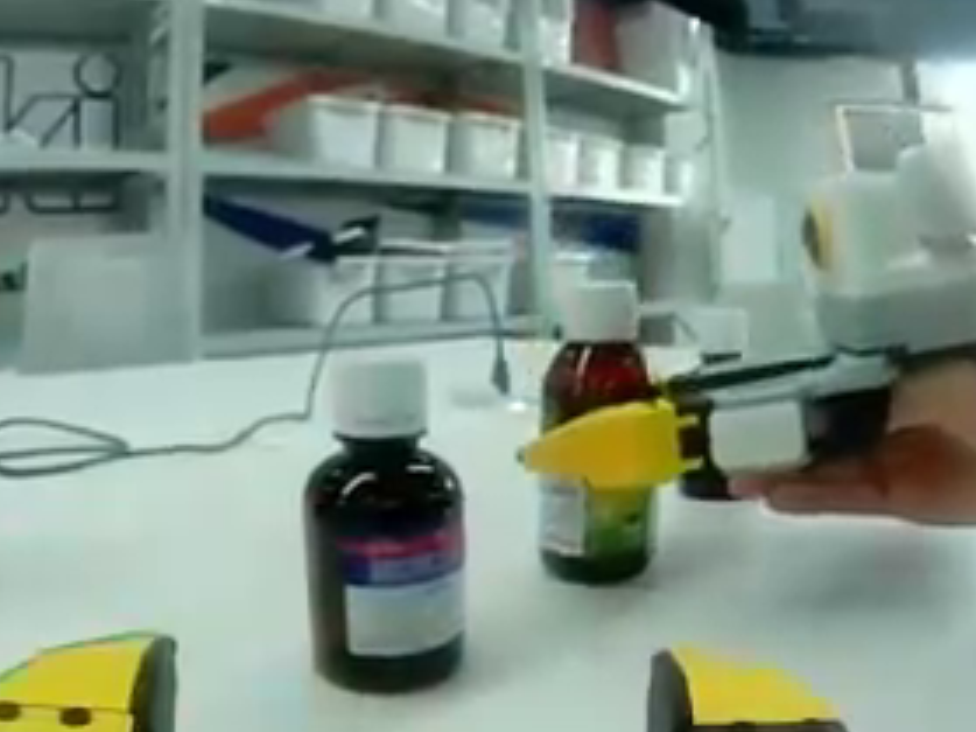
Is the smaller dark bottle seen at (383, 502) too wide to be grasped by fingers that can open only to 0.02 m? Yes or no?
Yes.
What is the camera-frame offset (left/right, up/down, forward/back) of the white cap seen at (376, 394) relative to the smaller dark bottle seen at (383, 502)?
0.002 m to the left, 0.032 m up, 0.009 m forward.
